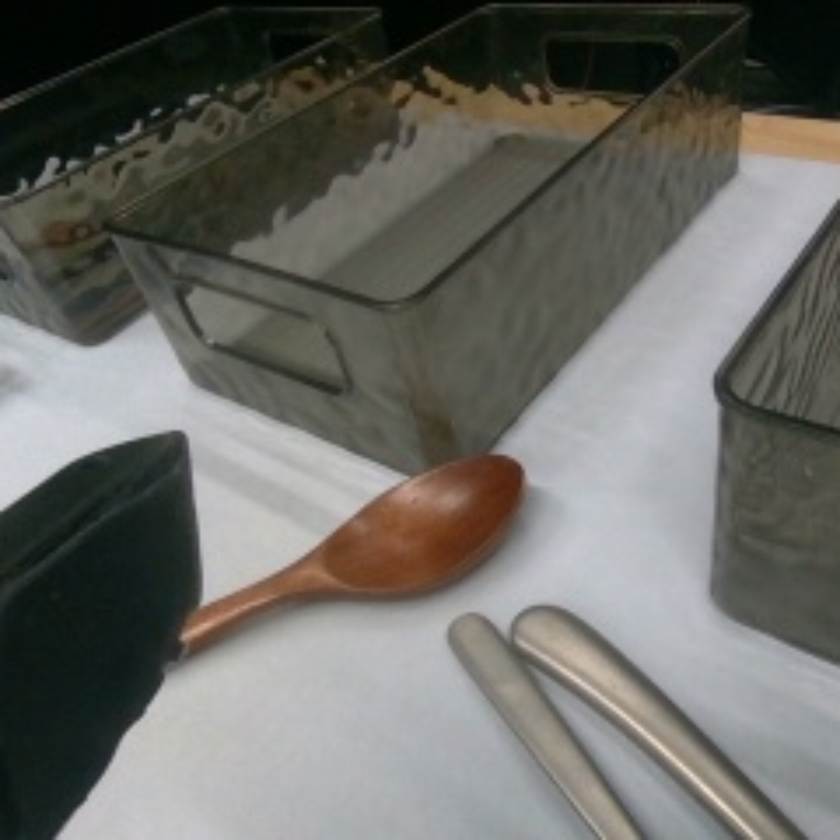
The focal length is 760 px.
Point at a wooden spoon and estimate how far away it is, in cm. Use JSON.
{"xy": [425, 533], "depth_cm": 23.0}
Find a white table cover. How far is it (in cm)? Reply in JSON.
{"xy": [323, 733], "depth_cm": 20.0}
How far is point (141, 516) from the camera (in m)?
0.071
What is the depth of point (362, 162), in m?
0.381
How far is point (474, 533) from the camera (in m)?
0.225
